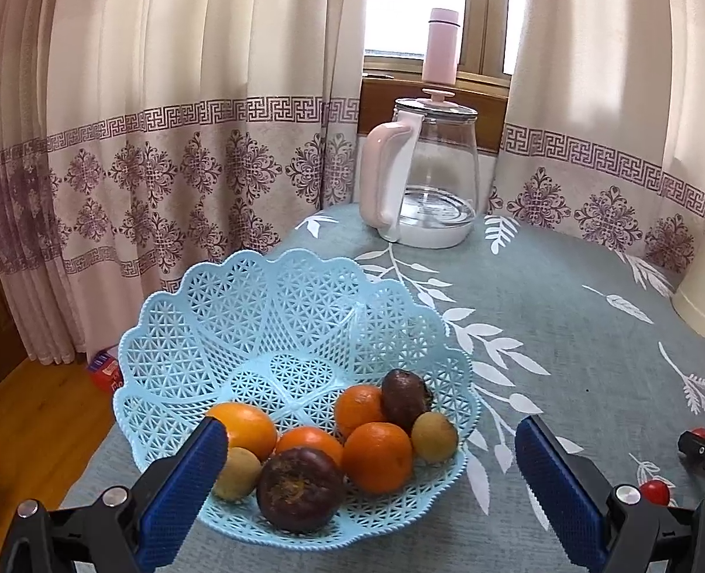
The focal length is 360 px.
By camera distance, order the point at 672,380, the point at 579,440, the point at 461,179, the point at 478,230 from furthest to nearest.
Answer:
the point at 478,230
the point at 461,179
the point at 672,380
the point at 579,440

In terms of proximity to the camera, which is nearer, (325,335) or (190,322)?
(190,322)

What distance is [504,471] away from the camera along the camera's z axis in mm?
199

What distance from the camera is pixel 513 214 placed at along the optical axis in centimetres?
58.9

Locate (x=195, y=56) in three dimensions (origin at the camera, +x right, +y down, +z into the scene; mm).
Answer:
(-312, -462, 559)

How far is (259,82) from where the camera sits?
1.921 ft

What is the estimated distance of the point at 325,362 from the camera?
0.887ft

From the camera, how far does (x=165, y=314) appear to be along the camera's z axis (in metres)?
0.218

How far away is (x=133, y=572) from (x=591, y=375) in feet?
1.159

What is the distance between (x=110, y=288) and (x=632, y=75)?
4.790ft

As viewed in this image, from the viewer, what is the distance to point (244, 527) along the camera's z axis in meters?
0.130

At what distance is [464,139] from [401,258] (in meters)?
0.183

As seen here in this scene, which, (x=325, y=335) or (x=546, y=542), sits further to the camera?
(x=325, y=335)

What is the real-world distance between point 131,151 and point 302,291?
2.636ft

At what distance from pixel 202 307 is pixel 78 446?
1.132m

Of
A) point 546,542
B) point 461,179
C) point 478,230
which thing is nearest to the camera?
point 546,542

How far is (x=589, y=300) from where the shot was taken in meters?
0.379

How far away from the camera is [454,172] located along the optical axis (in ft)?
1.504

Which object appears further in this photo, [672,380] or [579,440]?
[672,380]

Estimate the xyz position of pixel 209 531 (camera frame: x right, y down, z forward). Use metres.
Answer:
(-0.080, 0.130, 0.152)

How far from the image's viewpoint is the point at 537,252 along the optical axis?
47.5 cm

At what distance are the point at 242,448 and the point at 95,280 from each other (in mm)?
1144

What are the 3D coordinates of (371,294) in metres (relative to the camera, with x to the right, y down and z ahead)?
(0.015, 0.006, 0.284)
